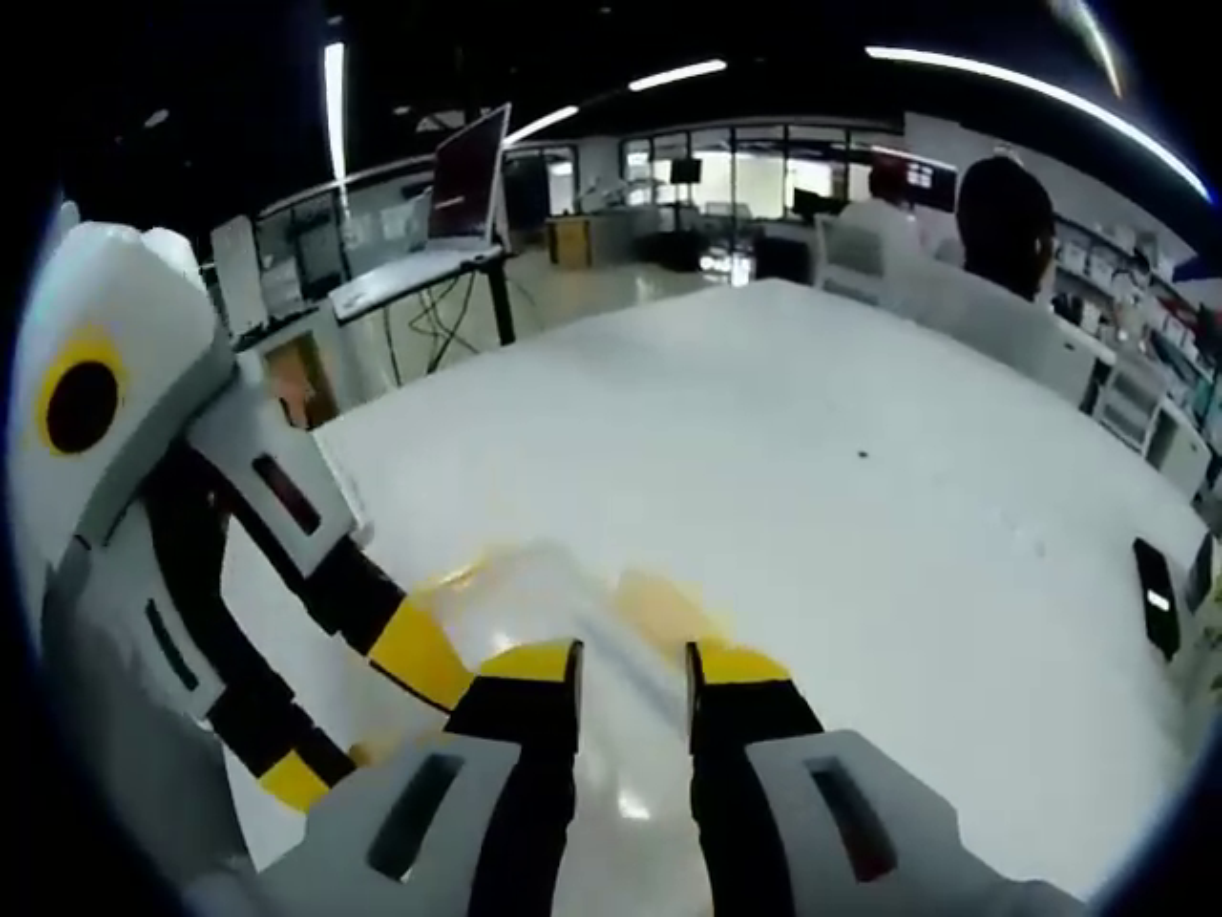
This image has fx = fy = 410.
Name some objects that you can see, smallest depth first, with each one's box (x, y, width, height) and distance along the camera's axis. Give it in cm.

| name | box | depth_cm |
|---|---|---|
| white desk | [327, 245, 189, 101] | 48.7 |
| black monitor | [428, 105, 82, 136] | 52.0 |
| laptop | [328, 103, 182, 220] | 52.3 |
| white chair | [815, 222, 79, 86] | 169.9 |
| black monitor | [790, 187, 52, 33] | 363.9 |
| black monitor | [670, 159, 33, 26] | 370.6 |
| black monitor | [502, 155, 48, 76] | 427.8 |

